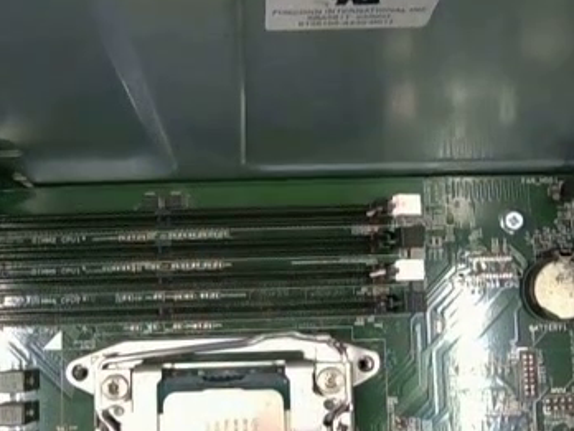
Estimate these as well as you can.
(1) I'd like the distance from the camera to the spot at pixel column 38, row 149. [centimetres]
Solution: About 19.4 centimetres
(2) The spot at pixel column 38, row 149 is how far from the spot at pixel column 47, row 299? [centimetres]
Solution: About 5.1 centimetres
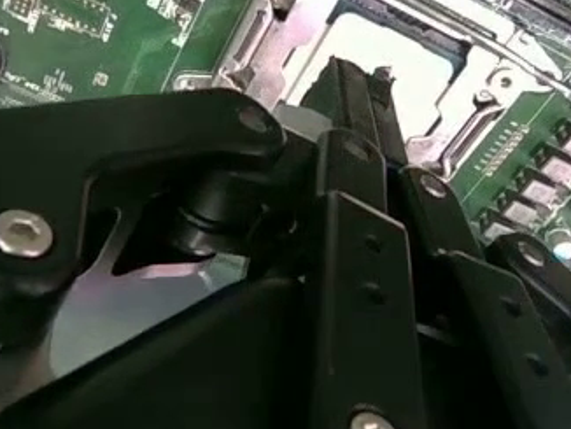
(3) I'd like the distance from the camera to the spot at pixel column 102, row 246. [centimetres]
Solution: About 9.6 centimetres
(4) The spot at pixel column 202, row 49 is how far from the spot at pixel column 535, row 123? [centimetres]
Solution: About 10.7 centimetres
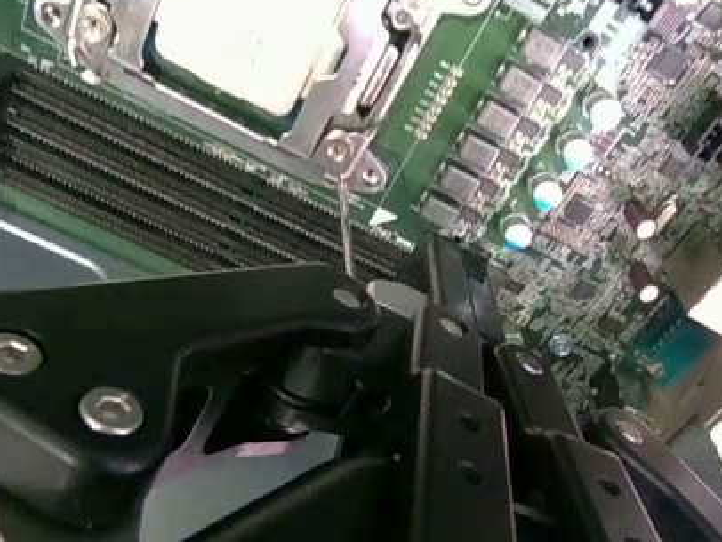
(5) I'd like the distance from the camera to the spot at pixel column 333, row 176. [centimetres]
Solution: About 20.5 centimetres
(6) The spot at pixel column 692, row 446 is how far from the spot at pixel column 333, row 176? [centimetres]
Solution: About 13.1 centimetres
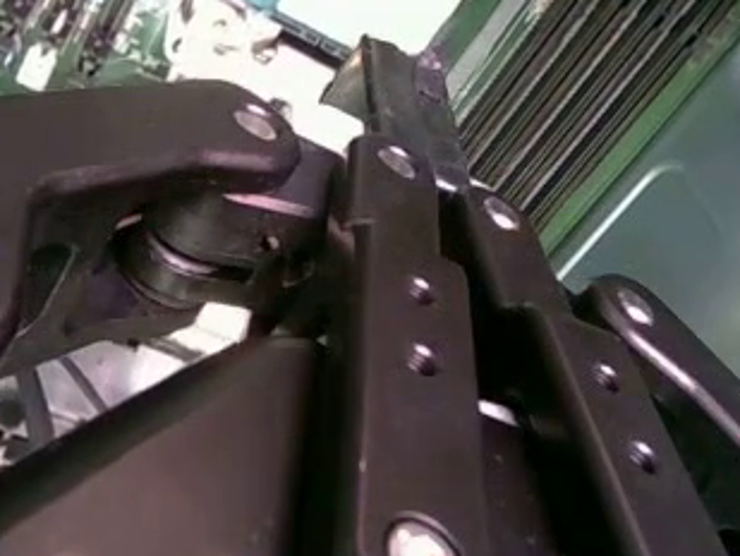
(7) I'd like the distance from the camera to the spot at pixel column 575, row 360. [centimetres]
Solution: About 9.8 centimetres
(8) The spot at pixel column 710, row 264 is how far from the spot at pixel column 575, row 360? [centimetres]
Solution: About 13.5 centimetres
